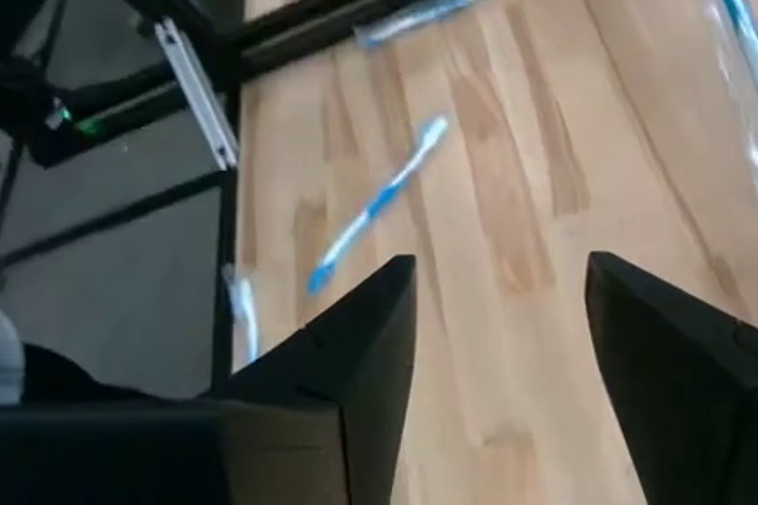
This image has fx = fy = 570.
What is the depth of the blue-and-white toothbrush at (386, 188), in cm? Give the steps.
True size ≈ 19.0 cm
Edge pixels: (306, 289), (445, 116)
Size in pixels = √((445 - 306)² + (289 - 116)²) = 222 px
Distance = focal length × true size / size in pixels = 570 × 19.0 / 222 = 48.8 cm
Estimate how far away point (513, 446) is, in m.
0.364
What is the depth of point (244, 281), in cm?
49.2
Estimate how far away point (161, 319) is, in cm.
159.9
